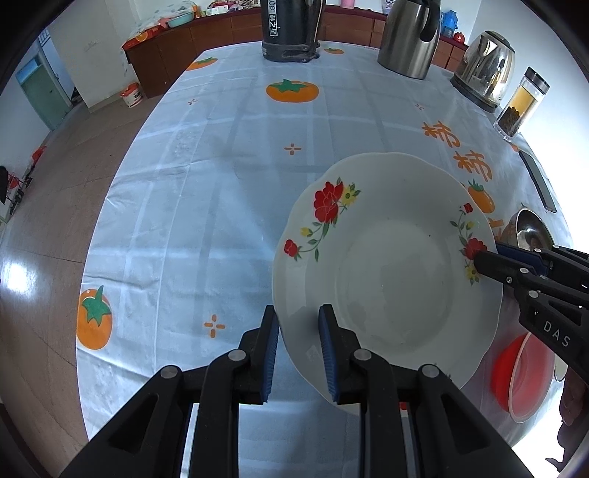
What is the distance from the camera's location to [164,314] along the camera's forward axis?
0.634 feet

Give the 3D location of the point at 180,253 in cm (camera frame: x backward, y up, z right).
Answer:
(-21.4, 0.0, -12.1)

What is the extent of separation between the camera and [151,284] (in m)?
0.204

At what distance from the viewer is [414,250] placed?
15.4 cm

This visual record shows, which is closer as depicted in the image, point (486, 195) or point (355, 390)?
point (355, 390)

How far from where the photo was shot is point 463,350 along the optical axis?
0.121 meters

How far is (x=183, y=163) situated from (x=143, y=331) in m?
0.217

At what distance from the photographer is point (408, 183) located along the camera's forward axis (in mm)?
145

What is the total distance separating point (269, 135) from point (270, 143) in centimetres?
1.9

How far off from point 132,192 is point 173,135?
0.113 m

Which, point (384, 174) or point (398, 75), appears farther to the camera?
point (398, 75)

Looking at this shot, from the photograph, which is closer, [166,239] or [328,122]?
[166,239]

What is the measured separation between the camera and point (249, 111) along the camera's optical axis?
293 mm

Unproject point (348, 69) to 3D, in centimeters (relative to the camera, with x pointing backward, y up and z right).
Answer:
(-35.7, 39.4, 11.0)

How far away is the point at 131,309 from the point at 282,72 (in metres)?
0.475

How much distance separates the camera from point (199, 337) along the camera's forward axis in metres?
0.187

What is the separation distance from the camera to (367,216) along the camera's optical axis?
0.497 ft
